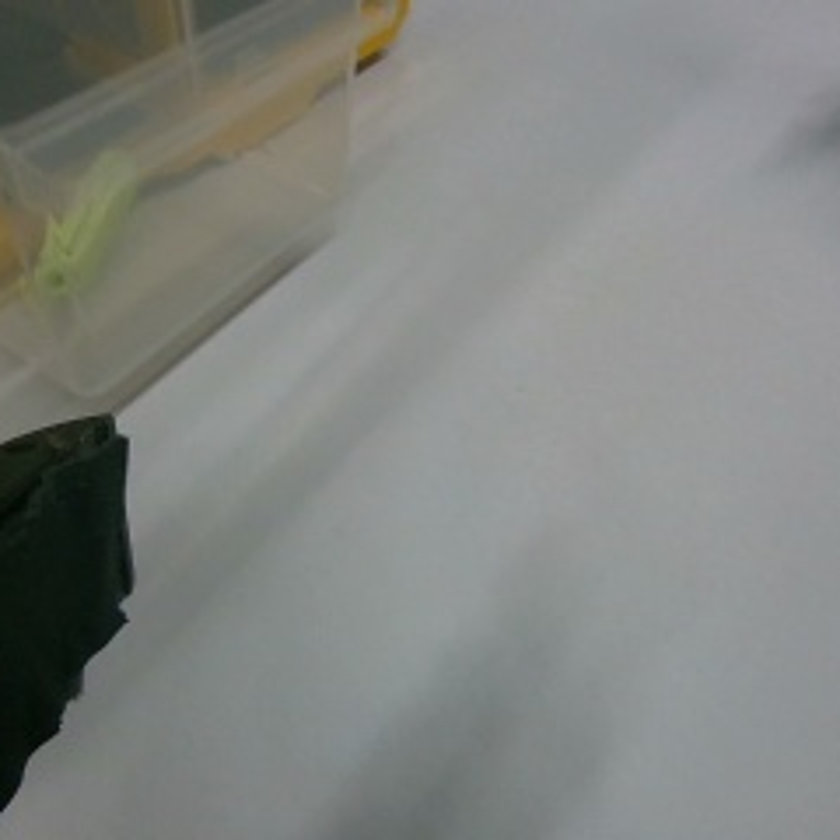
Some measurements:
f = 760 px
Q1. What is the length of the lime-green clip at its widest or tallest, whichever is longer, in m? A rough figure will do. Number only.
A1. 0.04

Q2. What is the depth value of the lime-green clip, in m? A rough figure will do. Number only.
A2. 0.16

